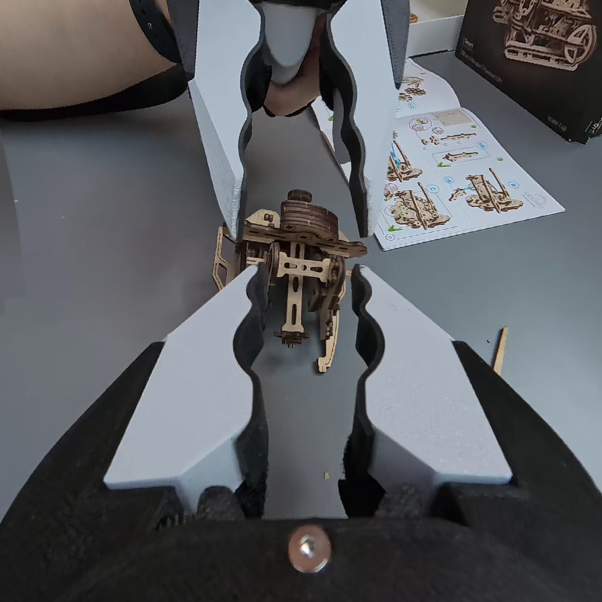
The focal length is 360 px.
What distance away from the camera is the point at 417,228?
251 millimetres

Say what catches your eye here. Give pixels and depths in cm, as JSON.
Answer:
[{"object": "model", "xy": [295, 257], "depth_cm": 17.1}, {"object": "dark kit box", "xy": [574, 6], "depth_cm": 26.8}, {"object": "instruction sheet", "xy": [466, 165], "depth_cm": 28.9}]

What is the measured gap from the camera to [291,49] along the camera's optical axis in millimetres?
185

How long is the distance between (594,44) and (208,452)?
1.243ft

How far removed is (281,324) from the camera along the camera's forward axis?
0.697 feet

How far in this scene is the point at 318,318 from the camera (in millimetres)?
213

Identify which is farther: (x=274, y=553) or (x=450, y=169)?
(x=450, y=169)

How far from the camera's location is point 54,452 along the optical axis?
0.069 metres

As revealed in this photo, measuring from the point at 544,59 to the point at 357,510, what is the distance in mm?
382

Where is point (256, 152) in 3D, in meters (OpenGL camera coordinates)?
(-0.038, 0.127, -0.312)

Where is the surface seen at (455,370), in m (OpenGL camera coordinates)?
(0.036, -0.016, -0.083)

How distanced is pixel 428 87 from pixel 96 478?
1.336 ft

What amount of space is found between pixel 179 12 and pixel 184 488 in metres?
0.169

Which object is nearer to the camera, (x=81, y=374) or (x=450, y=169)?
(x=81, y=374)

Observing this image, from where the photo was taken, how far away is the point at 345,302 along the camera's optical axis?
219mm

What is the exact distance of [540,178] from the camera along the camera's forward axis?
27.7 cm

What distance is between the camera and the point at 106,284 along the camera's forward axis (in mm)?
235
